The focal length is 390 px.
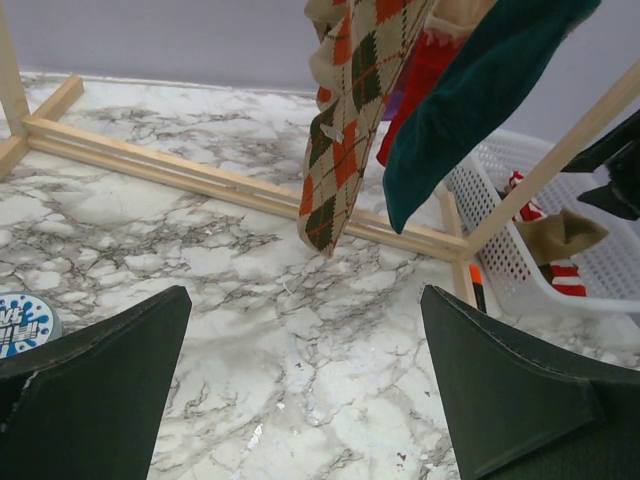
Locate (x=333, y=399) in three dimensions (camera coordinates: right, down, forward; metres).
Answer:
(0.011, 0.160, 0.406)

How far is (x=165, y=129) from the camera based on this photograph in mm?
569

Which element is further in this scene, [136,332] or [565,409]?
[136,332]

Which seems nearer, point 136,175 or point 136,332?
point 136,332

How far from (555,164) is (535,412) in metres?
0.45

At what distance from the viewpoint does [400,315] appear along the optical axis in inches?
19.69

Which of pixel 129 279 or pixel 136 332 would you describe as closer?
pixel 136 332

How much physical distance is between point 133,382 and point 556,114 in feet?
2.88

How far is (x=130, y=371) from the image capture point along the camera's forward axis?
0.339 feet

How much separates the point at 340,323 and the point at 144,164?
0.31 metres

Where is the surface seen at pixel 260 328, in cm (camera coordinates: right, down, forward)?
(-6.8, 9.1, 42.8)

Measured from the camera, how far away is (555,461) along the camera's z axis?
6.8 centimetres

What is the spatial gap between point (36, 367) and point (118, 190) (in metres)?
0.46

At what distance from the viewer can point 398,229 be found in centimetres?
41.8

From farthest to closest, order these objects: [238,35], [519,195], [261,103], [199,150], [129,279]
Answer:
[261,103] → [238,35] → [199,150] → [519,195] → [129,279]

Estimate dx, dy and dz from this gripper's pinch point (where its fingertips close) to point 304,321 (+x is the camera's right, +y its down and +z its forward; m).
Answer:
(-0.015, 0.069, 0.301)

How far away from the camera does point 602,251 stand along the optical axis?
64.5cm

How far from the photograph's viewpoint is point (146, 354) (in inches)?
4.43

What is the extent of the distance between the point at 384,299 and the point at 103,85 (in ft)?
1.71

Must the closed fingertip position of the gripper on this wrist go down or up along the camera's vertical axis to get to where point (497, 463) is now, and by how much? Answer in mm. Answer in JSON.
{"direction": "down", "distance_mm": 30}

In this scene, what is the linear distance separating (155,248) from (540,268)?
56.7 cm

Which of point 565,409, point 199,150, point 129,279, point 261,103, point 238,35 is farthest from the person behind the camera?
point 261,103

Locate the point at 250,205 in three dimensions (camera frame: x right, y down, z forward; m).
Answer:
(-0.097, -0.053, 0.523)

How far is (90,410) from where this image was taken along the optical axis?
0.281 ft

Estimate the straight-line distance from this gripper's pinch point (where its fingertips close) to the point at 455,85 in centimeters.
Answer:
24.4

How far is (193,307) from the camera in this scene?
0.42 meters

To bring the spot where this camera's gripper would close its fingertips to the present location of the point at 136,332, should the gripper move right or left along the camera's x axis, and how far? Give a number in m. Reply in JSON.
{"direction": "left", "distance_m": 0.044}
